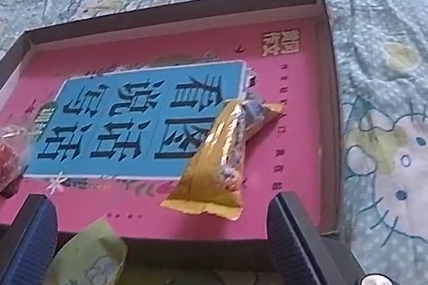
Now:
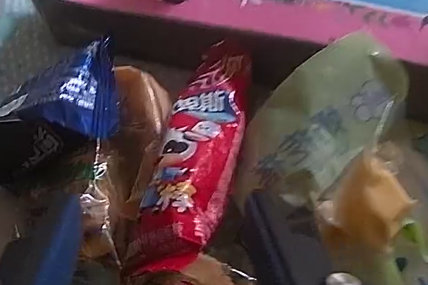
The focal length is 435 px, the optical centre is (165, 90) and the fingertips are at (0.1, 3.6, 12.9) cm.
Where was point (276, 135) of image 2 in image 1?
out of view
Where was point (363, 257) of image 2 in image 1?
out of view
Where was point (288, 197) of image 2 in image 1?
out of view
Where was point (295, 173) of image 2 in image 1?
out of view
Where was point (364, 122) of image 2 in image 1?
out of view
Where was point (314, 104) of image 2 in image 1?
[62, 279]
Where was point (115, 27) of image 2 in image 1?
out of view
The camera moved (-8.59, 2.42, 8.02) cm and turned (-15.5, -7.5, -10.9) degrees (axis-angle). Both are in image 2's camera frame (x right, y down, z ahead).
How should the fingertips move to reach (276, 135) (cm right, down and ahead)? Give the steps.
Match in image 1: out of view, so can't triangulate
Depth ≈ 14.4 cm
Right of the camera ≈ 3.8 cm
Down from the camera ≈ 1.6 cm
Offset = (right, down, depth) - fingertips = (3.8, 1.6, 14.4) - (0.1, 3.6, 12.9) = (3.7, -2.0, 1.5) cm
Between the fingers? no
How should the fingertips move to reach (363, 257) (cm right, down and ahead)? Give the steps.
Match in image 1: out of view, so can't triangulate
Depth ≈ 11.7 cm
Right of the camera ≈ 6.1 cm
Down from the camera ≈ 5.2 cm
Offset = (right, down, depth) - fingertips = (6.1, 5.2, 11.7) - (0.1, 3.6, 12.9) = (6.0, 1.6, -1.2) cm
Between the fingers? no
